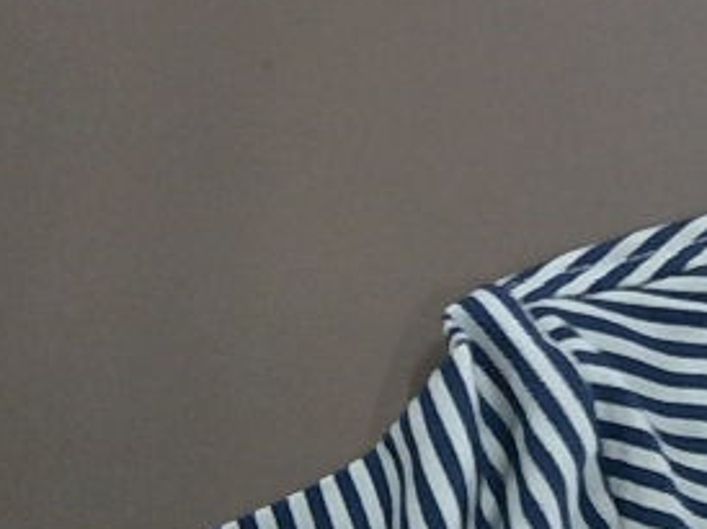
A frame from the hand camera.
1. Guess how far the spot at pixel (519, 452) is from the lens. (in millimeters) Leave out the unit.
206
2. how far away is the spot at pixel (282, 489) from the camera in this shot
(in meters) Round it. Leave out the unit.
0.22
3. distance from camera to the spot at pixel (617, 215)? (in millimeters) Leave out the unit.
238
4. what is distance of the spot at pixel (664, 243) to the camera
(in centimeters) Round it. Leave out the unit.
23
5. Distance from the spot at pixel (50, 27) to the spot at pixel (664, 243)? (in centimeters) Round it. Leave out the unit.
14
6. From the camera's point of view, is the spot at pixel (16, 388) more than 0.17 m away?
yep
